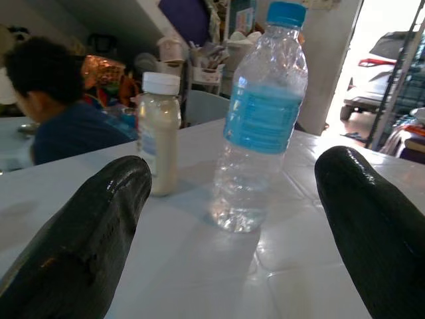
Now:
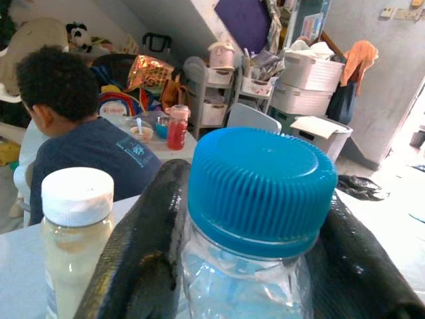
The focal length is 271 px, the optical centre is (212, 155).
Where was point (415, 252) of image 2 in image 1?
hidden
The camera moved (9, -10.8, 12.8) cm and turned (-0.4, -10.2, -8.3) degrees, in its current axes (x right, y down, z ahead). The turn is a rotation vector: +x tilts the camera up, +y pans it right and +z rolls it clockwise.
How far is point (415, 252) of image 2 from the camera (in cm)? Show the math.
Match in image 1: hidden, so can't triangulate
Estimated depth ≈ 40.6 cm
